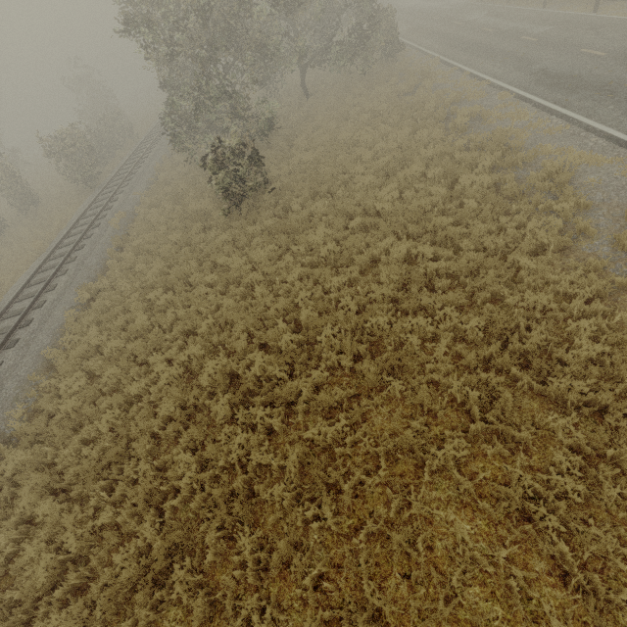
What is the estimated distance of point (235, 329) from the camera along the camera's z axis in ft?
29.6

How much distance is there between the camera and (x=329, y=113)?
19.1m

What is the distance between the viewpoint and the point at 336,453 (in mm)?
6270

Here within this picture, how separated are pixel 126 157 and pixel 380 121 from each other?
22.9m

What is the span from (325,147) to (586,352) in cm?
1399

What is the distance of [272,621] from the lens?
4680mm

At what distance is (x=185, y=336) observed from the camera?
9.98 meters

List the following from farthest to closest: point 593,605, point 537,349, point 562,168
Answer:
point 562,168, point 537,349, point 593,605

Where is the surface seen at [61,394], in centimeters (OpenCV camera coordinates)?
(-754, 242, 938)

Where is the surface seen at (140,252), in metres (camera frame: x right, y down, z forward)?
(-7.85, -2.78, 14.23)

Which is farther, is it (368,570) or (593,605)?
(368,570)

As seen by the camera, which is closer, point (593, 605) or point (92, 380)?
point (593, 605)

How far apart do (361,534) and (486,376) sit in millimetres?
3505

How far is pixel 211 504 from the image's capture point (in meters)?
6.14

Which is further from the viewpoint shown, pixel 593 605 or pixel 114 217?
pixel 114 217

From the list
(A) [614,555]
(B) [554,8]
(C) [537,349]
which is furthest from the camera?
(B) [554,8]

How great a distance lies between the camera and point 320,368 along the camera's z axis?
23.6 ft

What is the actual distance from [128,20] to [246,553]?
18282mm

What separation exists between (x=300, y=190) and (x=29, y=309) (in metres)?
12.1

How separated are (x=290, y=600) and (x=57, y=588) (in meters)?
4.85

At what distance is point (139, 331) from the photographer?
1027 centimetres

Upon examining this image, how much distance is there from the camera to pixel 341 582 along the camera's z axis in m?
4.89
